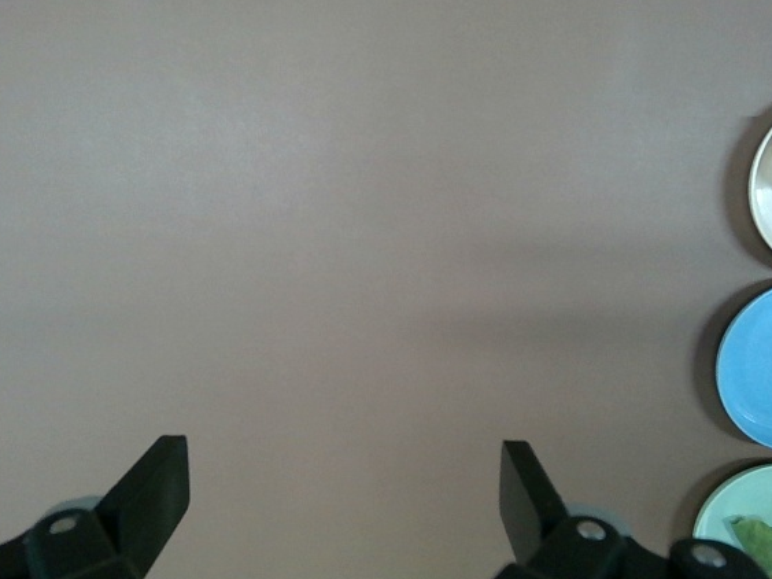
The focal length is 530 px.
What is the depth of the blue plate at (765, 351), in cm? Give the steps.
Actual size ≈ 17.0 cm
Edge pixels: (764, 294), (764, 443)
Apparent size = 443 − 294 = 149 px
Distance = focal length × actual size / apparent size = 530 × 17.0 / 149 = 60.5 cm
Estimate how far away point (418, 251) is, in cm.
57.8
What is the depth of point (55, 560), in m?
0.094
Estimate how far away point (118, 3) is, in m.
0.547
